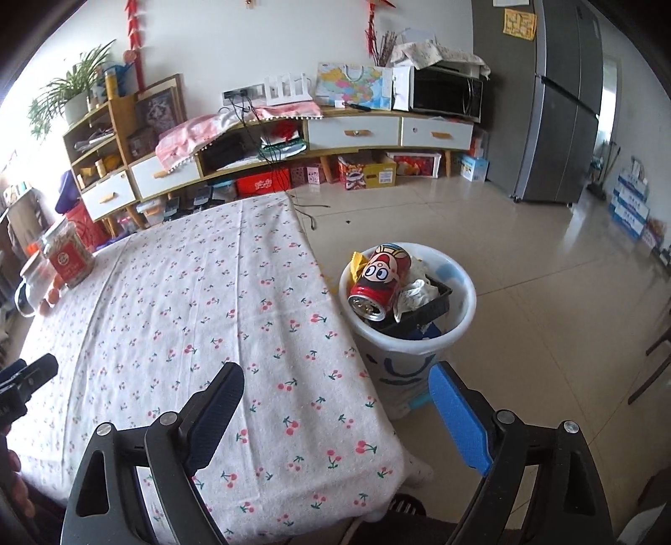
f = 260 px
Query: What depth does the camera see the point at (x=339, y=241) at, in inches?
Result: 36.7
Query: Give the pixel coordinates of any bin. (Use "missing" if it's out of view.)
Result: (x=409, y=310)
Query: Report the depth value at the black tray. Give it in inches. (Use "missing" if it's out of view.)
Result: 12.3
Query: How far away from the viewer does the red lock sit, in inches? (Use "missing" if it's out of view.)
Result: missing
